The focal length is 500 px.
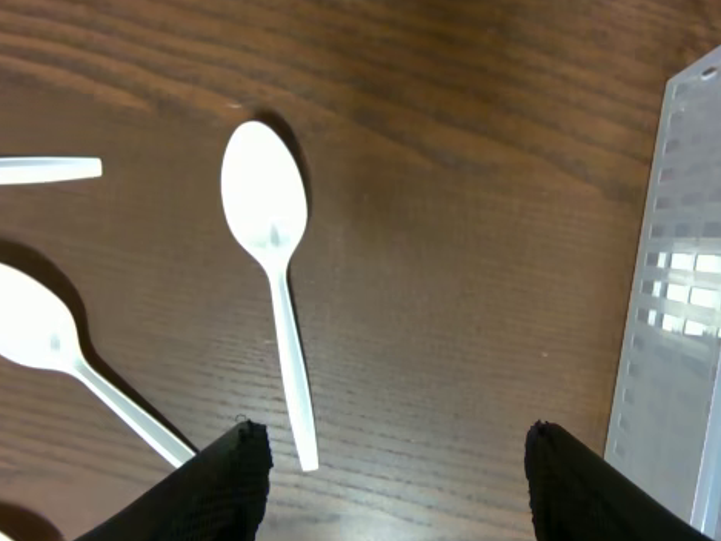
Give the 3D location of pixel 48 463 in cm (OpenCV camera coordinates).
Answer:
(-15.1, 9.4, 25.1)

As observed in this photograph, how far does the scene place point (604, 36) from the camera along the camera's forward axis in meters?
0.24

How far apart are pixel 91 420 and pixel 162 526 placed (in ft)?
0.73

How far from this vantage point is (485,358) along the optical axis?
0.814 feet

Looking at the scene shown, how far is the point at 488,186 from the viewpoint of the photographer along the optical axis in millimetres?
242

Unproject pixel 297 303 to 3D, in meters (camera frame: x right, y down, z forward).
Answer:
(-0.030, 0.016, 0.246)

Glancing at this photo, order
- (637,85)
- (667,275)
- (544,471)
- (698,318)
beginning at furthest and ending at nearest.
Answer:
(637,85), (667,275), (698,318), (544,471)

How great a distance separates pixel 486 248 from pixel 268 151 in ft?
0.37

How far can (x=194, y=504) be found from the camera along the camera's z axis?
66 millimetres

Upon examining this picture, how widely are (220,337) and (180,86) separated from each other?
0.12 m

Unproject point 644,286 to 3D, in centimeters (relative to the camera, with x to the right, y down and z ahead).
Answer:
(13.7, 0.8, 23.1)

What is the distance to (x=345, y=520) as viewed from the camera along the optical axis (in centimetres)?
25.4

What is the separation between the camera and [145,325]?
0.807 feet

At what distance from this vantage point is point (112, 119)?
0.24m

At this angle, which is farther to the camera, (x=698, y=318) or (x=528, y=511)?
(x=528, y=511)

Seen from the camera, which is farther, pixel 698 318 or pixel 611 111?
pixel 611 111

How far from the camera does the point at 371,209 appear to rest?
0.24 metres

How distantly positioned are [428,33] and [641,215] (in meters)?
0.14

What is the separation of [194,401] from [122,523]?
19.9 centimetres

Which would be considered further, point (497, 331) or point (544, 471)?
point (497, 331)

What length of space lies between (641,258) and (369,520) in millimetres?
191

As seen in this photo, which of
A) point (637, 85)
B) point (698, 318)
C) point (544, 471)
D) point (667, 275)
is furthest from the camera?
point (637, 85)

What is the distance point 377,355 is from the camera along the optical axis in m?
0.25
